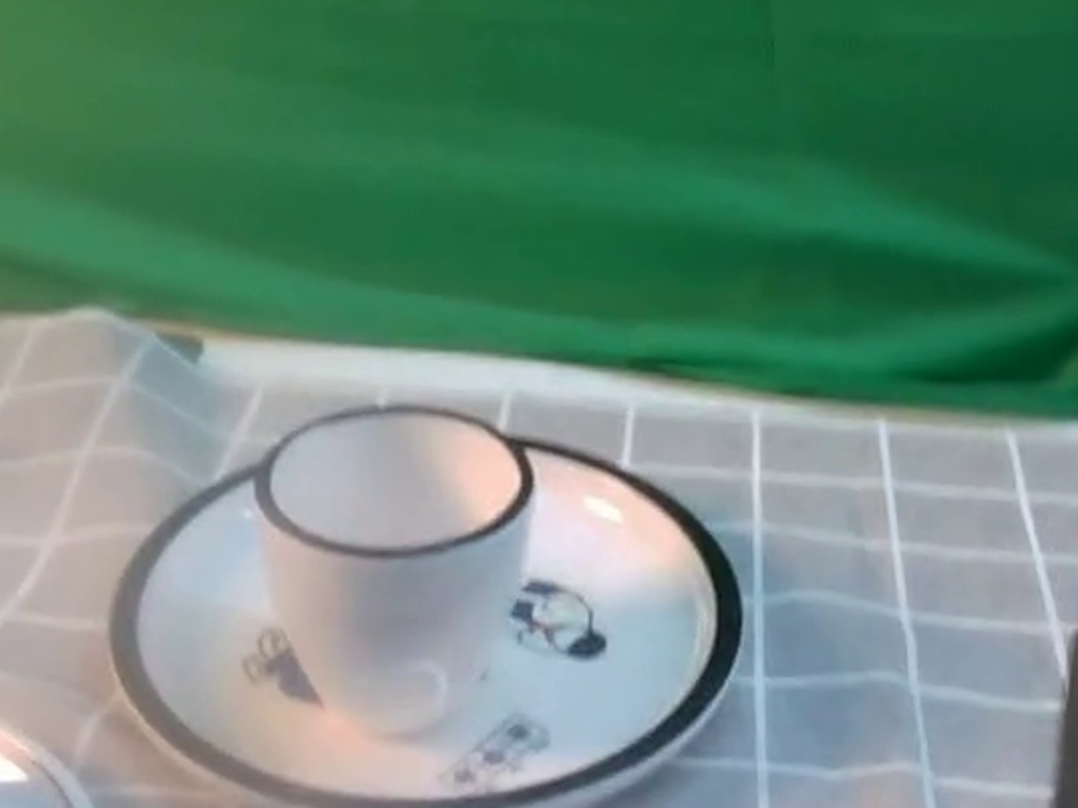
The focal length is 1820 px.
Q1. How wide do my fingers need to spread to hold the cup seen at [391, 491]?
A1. Around 0.069 m, I'd say.

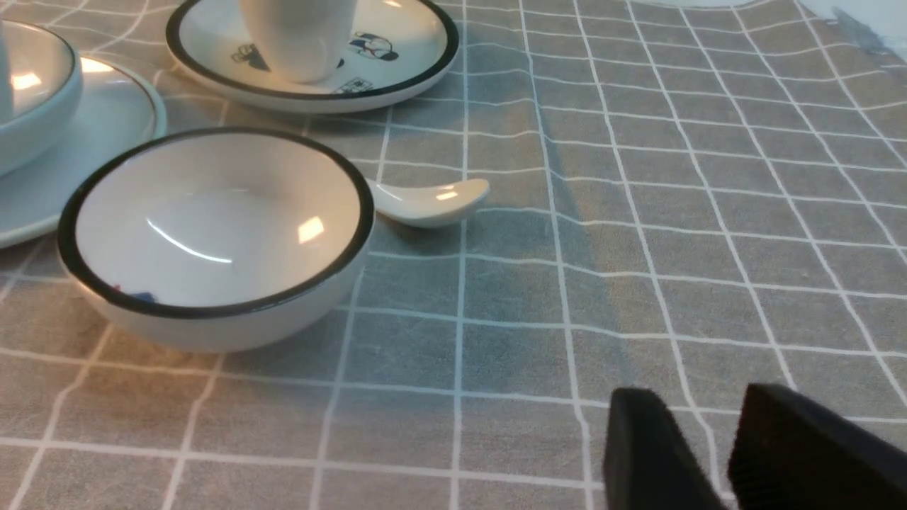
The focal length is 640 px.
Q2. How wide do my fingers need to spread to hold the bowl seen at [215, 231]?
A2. Around 0.108 m, I'd say.

